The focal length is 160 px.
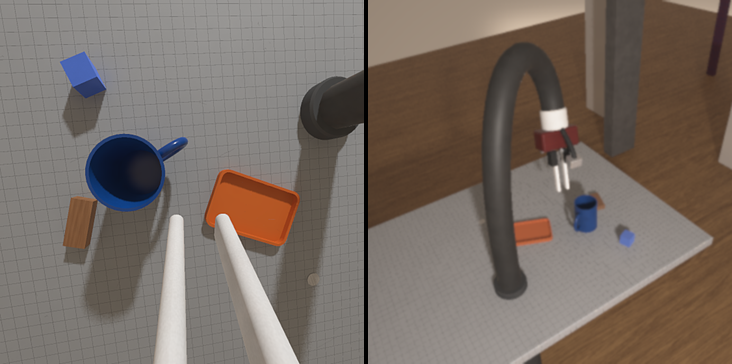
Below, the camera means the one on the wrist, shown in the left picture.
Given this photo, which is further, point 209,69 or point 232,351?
point 232,351

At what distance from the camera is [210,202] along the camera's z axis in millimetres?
243

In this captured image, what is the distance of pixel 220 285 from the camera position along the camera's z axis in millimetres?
262

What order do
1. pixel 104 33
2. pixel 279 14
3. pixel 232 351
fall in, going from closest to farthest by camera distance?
1. pixel 104 33
2. pixel 279 14
3. pixel 232 351

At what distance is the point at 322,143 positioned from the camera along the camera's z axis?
26.4 cm

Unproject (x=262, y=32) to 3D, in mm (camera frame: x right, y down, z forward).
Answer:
(120, -223, 243)

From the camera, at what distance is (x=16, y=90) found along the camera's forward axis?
21.6 cm

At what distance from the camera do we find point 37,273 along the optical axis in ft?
0.766

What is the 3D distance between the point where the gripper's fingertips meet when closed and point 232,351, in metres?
0.313

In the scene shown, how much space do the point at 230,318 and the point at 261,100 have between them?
351mm

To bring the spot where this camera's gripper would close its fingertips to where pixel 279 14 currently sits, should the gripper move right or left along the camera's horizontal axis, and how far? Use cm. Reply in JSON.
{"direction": "right", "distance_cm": 13.4}

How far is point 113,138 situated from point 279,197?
0.252m

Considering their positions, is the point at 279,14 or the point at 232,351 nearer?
the point at 279,14

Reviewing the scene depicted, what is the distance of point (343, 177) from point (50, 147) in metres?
0.456

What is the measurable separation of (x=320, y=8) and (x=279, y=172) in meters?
0.256

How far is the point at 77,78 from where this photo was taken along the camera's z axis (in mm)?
194

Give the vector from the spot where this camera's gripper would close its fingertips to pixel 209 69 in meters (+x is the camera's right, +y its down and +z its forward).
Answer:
(0.030, -0.193, 0.134)

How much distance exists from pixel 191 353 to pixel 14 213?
0.345 metres

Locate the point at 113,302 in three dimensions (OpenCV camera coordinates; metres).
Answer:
(-0.103, 0.183, 0.247)

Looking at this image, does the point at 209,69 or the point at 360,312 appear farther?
the point at 360,312

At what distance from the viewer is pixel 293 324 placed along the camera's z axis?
28.0 centimetres

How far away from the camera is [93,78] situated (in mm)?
196

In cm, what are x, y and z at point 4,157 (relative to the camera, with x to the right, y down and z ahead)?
(-23.9, -3.3, 22.0)

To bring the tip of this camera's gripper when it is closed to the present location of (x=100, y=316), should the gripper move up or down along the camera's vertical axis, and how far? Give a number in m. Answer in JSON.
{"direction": "down", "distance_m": 0.175}

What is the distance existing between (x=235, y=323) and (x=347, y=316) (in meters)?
0.207

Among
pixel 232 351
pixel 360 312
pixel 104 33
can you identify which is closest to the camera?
pixel 104 33

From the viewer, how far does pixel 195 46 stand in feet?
0.770
